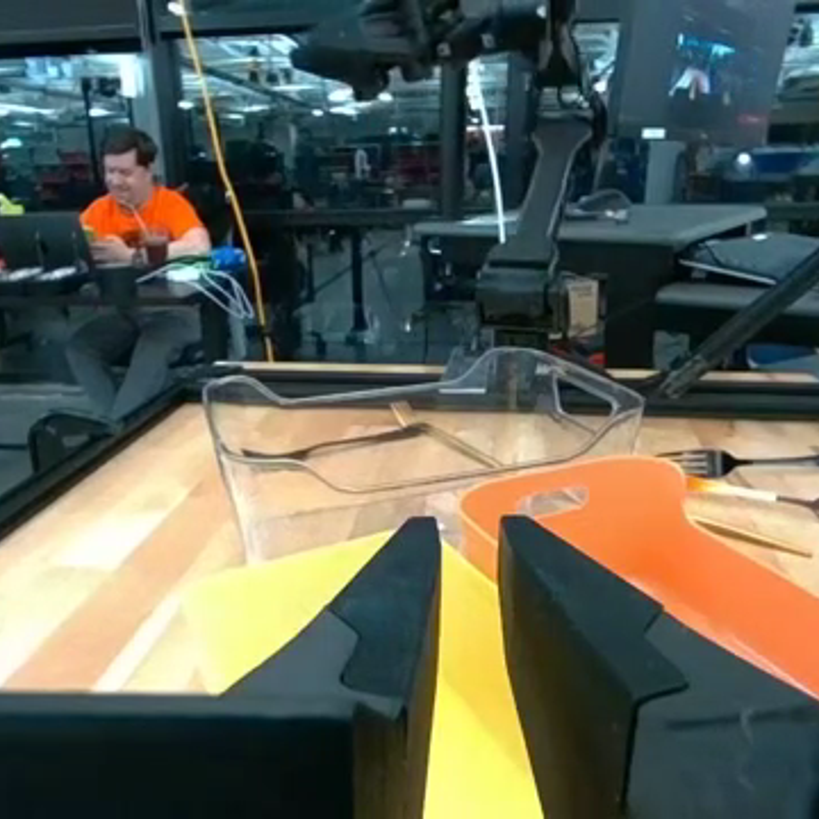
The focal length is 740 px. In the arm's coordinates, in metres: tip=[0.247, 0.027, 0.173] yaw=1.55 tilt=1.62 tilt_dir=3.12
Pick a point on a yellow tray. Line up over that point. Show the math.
Yellow tray: at (249, 606)
Going straight down, the gripper lands: below the picture
Gap right in the picture ≈ -0.081 m
Gap up in the picture ≈ 0.214 m
Picture right, in the arm's axes = (cos(yaw), sin(yaw)) = (cos(1.55), sin(1.55)) = (0.021, 1.000)
Picture up, in the arm's axes = (-sin(yaw), cos(yaw)) = (-1.000, 0.021)
Move = gap right × picture right + gap up × picture up = -0.081 × (0.021, 1.000) + 0.214 × (-1.000, 0.021) = (-0.216, -0.077) m
Target = tip + move = (0.247, 0.027) + (-0.216, -0.077) = (0.031, -0.050) m
Length of the move = √((-0.216)² + (-0.077)²) = 0.229 m
Lined up to begin with (within 0.02 m)? 0.229 ≥ 0.02, so no
